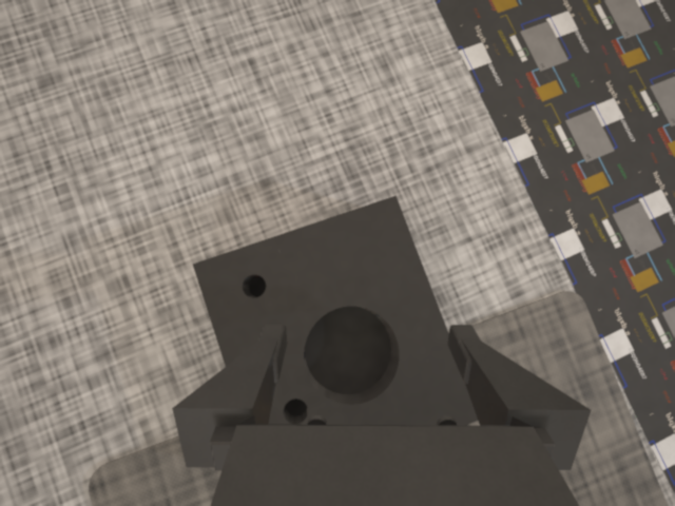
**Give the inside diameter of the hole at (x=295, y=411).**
~1.2 cm.

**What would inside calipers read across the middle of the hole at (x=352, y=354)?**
~4.8 cm.

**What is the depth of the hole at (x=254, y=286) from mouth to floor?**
~2.2 cm.

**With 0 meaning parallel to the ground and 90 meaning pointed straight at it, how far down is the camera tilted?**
~82 degrees.

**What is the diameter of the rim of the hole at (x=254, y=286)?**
~1.2 cm.

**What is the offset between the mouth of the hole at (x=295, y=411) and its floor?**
~1.3 cm.

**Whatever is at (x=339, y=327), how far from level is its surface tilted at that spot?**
~0 degrees.

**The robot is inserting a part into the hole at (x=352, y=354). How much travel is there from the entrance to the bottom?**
~1.9 cm.

